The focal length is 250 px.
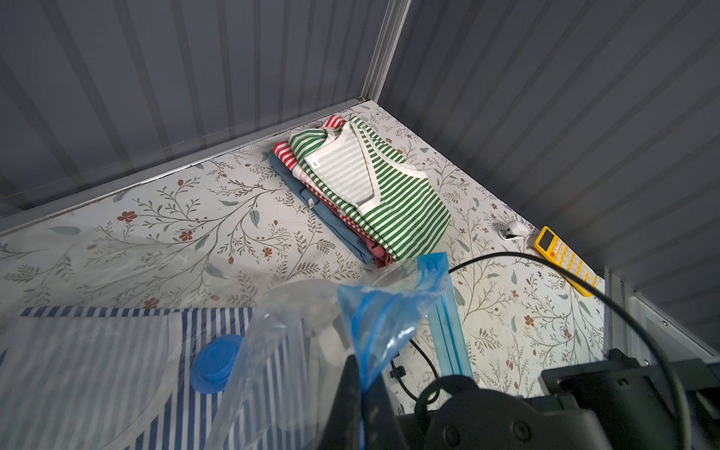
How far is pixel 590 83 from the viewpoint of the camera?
1.528 ft

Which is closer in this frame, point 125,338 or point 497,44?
point 125,338

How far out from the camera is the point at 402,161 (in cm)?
47.8

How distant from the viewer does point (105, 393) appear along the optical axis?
0.231 metres

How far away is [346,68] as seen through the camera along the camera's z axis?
615 millimetres

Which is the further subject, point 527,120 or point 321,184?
point 527,120

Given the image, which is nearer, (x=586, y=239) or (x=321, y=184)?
(x=321, y=184)

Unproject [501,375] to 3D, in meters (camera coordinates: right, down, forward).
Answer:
(0.201, 0.202, 0.359)

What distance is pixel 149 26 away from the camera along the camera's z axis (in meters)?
0.300

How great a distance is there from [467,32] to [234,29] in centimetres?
46.8

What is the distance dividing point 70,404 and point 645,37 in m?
0.852

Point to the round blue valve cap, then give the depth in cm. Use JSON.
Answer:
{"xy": [216, 363], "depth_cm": 25.7}

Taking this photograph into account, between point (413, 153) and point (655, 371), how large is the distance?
1.795 feet

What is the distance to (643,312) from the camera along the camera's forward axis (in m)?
0.534

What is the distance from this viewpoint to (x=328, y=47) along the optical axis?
530 mm

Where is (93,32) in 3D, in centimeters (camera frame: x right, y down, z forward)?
(-28.6, -19.2, 27.0)

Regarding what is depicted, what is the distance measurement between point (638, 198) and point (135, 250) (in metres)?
0.847

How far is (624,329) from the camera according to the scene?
48.7cm
